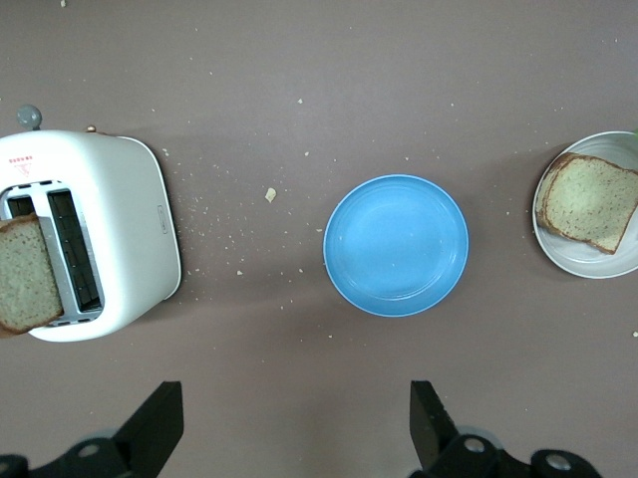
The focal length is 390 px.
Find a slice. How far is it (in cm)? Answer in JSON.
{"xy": [30, 296], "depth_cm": 37.3}
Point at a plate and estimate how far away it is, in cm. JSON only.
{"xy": [395, 239], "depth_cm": 54.3}
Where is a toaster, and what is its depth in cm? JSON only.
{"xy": [94, 188], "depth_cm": 38.3}
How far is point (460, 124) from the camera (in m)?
0.521
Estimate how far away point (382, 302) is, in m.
0.555
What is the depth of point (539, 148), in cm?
52.7
